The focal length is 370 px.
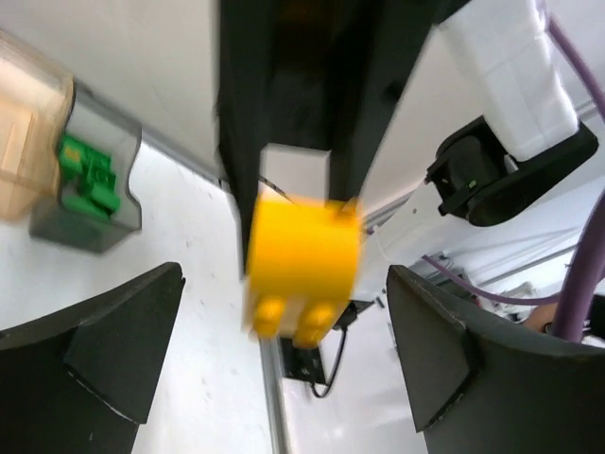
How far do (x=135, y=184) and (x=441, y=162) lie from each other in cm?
37.9

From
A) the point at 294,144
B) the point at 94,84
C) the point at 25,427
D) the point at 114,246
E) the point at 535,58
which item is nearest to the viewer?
the point at 25,427

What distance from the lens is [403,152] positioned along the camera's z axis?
0.776 m

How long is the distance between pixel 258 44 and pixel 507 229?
2944 mm

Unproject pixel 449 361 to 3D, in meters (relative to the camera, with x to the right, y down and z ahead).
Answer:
(0.037, 0.031, 0.088)

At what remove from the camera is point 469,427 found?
0.255ft

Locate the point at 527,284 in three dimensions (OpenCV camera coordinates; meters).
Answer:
(1.500, 0.346, 2.372)

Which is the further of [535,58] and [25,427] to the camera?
[535,58]

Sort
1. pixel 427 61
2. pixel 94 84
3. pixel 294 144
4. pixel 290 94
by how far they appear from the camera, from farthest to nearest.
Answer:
1. pixel 427 61
2. pixel 94 84
3. pixel 294 144
4. pixel 290 94

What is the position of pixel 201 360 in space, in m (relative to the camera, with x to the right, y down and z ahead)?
(-0.111, 0.154, 0.438)

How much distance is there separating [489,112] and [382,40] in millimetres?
214

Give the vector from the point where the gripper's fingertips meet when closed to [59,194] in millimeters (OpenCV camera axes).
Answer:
(-199, -48, 168)

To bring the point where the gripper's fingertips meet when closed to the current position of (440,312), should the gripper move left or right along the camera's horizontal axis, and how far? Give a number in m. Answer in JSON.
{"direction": "right", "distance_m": 0.042}

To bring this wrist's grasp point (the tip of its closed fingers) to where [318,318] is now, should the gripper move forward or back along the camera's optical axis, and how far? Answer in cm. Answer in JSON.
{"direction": "back", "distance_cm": 2.9}

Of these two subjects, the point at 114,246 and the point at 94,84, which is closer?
the point at 114,246

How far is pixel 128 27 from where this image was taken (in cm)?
50.1

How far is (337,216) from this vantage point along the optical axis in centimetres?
11.6

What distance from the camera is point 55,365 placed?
7.4 centimetres

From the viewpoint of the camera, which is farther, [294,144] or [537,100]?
[537,100]

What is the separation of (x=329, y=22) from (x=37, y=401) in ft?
0.479

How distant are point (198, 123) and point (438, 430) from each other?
63.1cm

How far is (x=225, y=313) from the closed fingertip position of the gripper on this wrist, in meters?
0.384

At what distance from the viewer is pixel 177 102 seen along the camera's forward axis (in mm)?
605

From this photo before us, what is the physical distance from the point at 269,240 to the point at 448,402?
0.062m

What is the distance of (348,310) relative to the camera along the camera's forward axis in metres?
0.525

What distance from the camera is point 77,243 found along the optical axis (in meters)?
0.366

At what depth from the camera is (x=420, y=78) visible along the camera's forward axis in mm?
641
